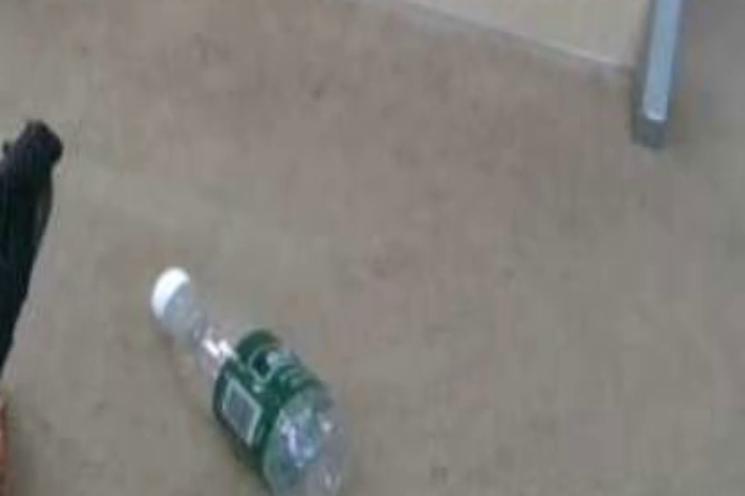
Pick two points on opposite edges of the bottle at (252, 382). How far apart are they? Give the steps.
Real size ≈ 6.1 cm
Edges: (211, 410), (295, 354)
Size in the image = √((295 − 211)² + (410 − 354)²) = 101 px
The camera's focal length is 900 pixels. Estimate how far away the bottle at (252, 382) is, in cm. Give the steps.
Distance = focal length × real size / size in the image = 900 × 6.1 / 101 = 54.4 cm
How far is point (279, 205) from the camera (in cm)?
79.5
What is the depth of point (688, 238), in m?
0.89
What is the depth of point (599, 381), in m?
0.71
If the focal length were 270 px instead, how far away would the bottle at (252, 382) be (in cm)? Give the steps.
Distance = focal length × real size / size in the image = 270 × 6.1 / 101 = 16.3 cm
